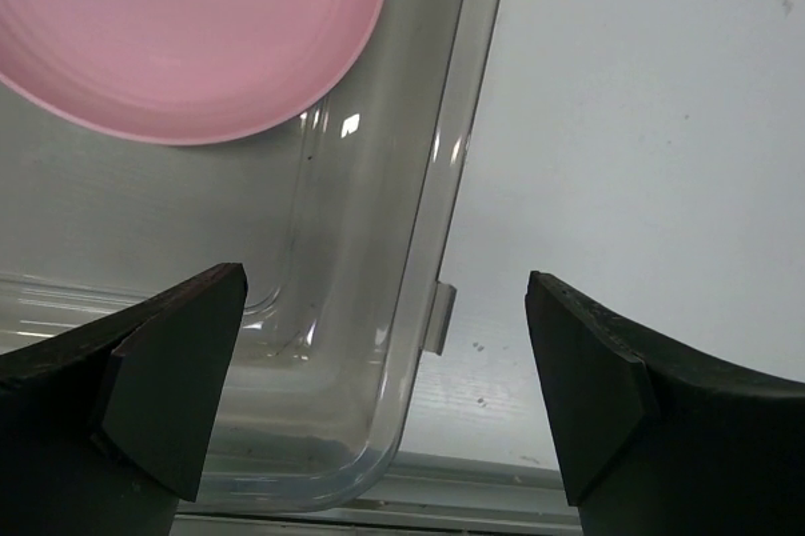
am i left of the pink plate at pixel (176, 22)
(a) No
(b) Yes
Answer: (a)
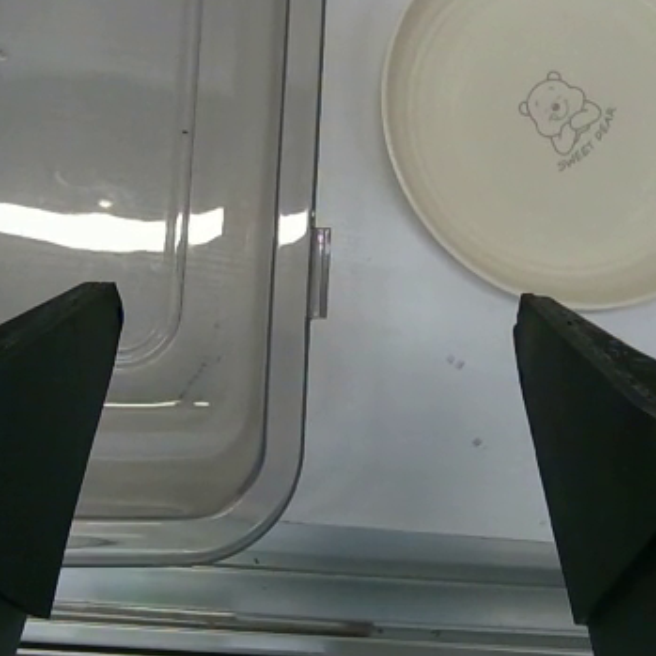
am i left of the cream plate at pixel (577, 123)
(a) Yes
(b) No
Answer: (a)
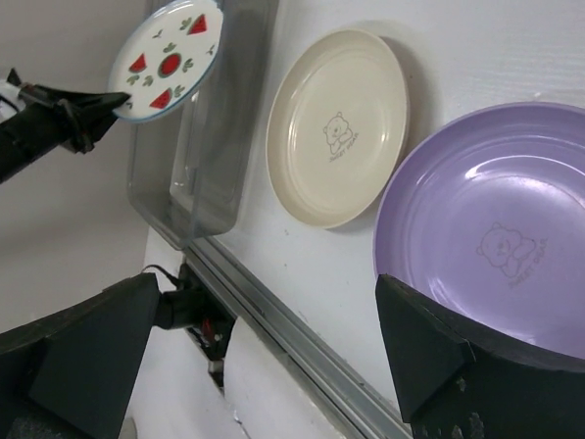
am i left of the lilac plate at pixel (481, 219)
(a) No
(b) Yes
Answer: (b)
